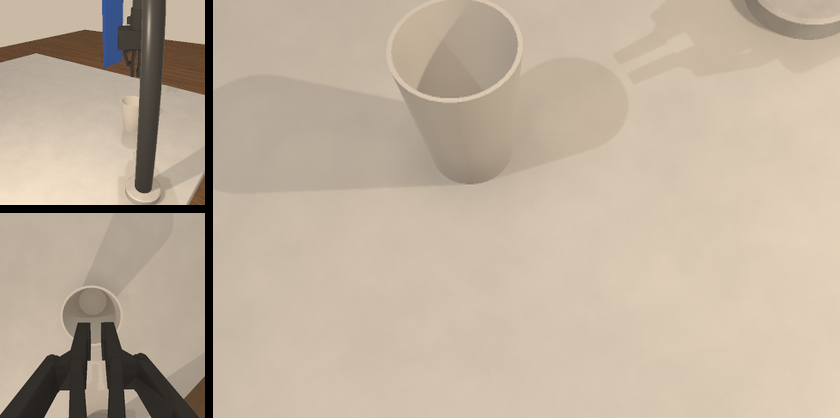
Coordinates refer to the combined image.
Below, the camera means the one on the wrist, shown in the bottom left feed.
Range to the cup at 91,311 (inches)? Around 14.3 in.
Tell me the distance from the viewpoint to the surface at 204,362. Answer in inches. Depth: 15.9 in.
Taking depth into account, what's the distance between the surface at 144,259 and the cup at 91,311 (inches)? It's about 5.4 in.
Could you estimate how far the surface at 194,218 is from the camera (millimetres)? It's 332 mm away.
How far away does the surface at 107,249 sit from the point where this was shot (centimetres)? Depth: 33.9 cm.
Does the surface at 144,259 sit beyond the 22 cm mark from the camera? yep
